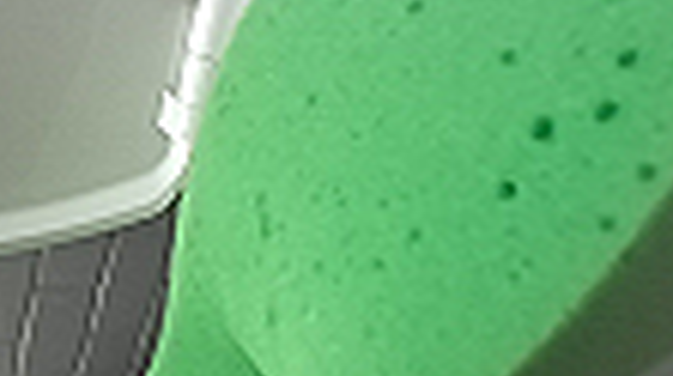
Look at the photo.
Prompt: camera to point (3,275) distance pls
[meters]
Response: 0.550 meters

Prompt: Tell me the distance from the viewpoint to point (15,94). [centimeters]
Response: 22.5 centimeters

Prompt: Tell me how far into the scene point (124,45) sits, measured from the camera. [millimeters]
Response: 234 millimeters

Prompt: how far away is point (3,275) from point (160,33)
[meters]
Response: 0.463 meters

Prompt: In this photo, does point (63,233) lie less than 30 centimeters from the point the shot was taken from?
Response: yep

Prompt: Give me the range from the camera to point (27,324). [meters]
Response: 0.600 meters

